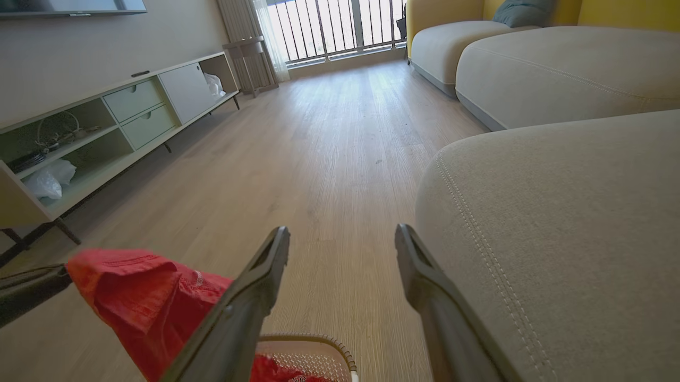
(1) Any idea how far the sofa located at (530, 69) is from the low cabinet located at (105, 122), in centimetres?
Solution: Somewhere around 180.9 centimetres.
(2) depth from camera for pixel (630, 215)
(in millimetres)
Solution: 215 millimetres.
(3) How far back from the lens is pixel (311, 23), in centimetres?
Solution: I'd estimate 313.1 centimetres.
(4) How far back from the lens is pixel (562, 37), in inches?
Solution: It's 34.1 inches away.
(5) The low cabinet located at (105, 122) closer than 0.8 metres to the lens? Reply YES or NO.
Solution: NO.
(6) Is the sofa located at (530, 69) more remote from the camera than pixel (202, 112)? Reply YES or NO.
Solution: NO.
